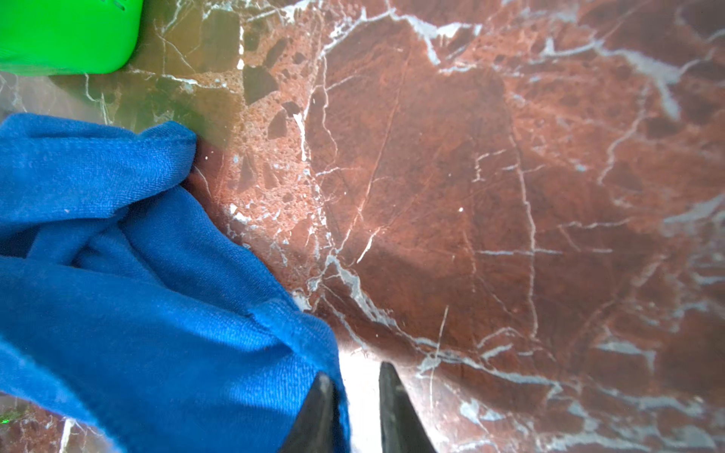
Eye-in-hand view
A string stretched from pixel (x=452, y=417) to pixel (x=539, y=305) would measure 5.9 cm.
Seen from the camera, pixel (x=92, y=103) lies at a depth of 23.6 cm.
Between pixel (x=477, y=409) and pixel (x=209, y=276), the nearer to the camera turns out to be pixel (x=477, y=409).
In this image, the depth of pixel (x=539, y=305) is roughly 10.2 cm.
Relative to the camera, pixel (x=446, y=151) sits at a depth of 11.8 cm.
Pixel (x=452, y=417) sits 11.2 cm from the camera.
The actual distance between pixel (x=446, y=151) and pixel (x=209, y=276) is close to 14.5 cm.
